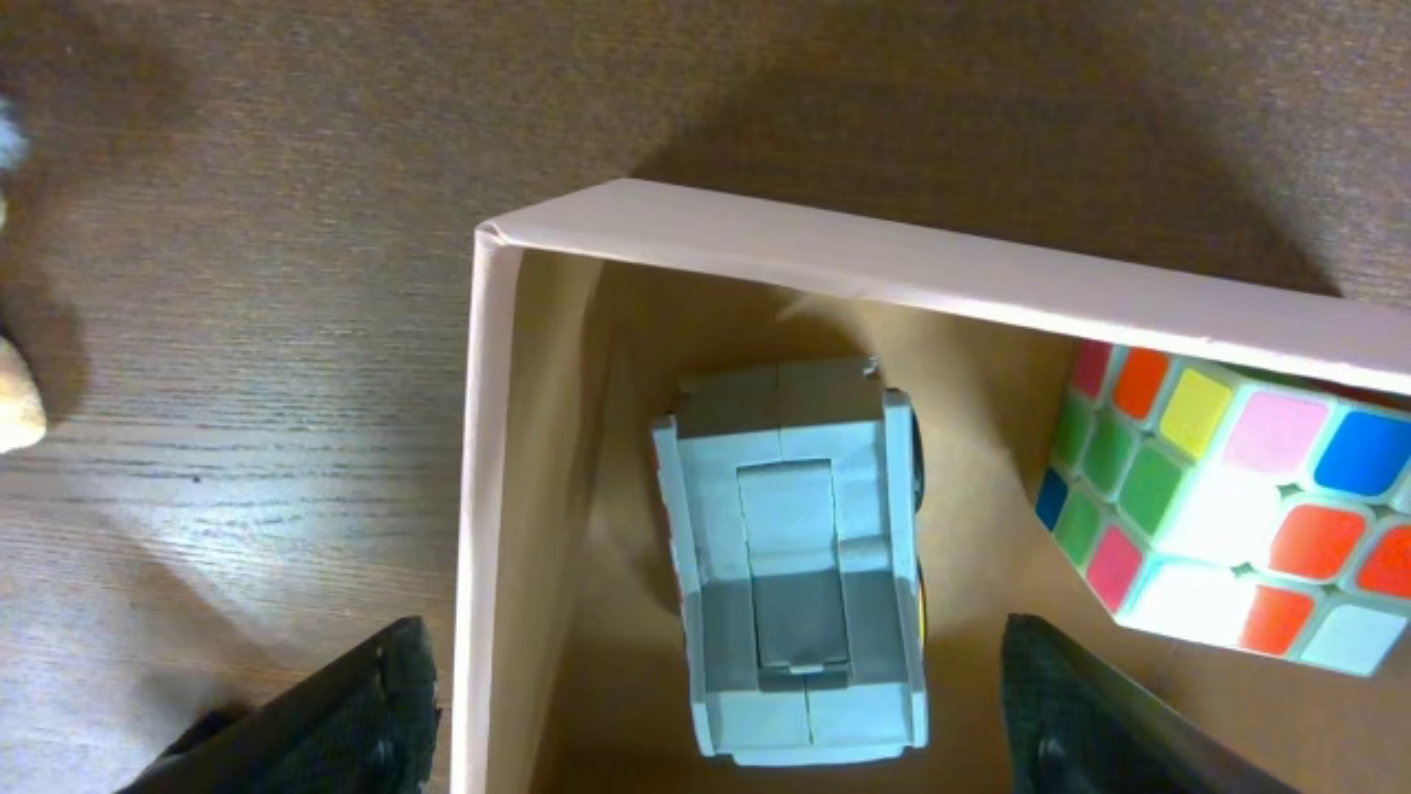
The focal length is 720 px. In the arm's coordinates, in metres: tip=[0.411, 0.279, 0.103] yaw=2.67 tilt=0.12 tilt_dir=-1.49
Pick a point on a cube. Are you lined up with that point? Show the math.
Cube: pixel (1326, 526)
Going straight down, the gripper lands at: (714, 496)
Offset right in the picture ≈ 0.120 m
Offset up in the picture ≈ -0.004 m
Picture right, in the arm's axes = (cos(yaw), sin(yaw)) = (cos(2.67), sin(2.67)) = (-0.891, 0.454)
Picture up, in the arm's axes = (-sin(yaw), cos(yaw)) = (-0.454, -0.891)
Move = offset right × picture right + offset up × picture up = 0.120 × (-0.891, 0.454) + (-0.004) × (-0.454, -0.891) = (-0.105, 0.058) m
Goal = tip + move = (0.411, 0.279) + (-0.105, 0.058) = (0.306, 0.337) m
Distance to move = √((-0.105)² + 0.058²) = 0.120 m
Lined up (within 0.02 m)? 0.120 ≥ 0.02, so no
